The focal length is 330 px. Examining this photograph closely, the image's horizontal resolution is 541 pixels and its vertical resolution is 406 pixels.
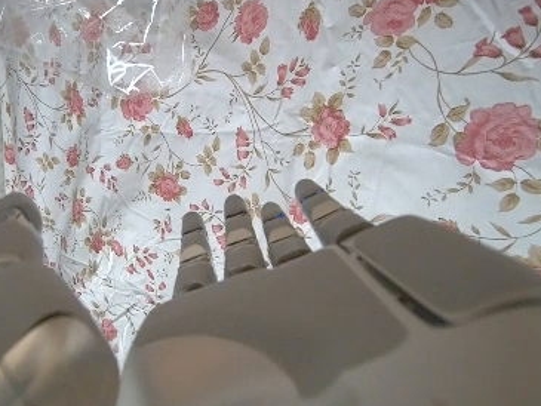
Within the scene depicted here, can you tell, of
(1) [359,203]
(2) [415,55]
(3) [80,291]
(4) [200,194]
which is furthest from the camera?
(3) [80,291]

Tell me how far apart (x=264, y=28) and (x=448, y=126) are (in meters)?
0.295

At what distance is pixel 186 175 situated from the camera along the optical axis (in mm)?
647

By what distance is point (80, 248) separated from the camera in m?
0.745

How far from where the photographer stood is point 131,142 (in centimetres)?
66.5

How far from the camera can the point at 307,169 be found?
0.568 meters

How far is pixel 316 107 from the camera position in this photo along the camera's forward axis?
1.792 feet

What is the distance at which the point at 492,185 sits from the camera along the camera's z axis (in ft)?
1.674

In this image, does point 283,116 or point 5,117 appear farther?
point 5,117

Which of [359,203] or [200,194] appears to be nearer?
[359,203]

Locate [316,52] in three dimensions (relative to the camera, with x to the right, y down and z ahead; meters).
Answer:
(0.065, -0.213, 0.531)

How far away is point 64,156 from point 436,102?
2.527 ft

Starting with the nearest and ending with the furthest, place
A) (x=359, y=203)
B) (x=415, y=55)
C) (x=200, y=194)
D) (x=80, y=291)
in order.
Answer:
(x=415, y=55) → (x=359, y=203) → (x=200, y=194) → (x=80, y=291)

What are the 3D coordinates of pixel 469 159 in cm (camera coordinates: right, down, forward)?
(24.9, -5.5, 51.1)

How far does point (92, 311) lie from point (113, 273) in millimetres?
154

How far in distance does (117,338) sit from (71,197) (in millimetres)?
348

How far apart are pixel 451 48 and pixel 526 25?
7.2 cm

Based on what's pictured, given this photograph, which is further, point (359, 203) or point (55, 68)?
point (55, 68)

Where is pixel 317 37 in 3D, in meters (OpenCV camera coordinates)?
(0.067, -0.232, 0.527)

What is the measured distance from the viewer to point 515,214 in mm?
510

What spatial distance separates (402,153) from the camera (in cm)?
53.1

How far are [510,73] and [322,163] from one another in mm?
238

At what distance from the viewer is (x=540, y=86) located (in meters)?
0.481
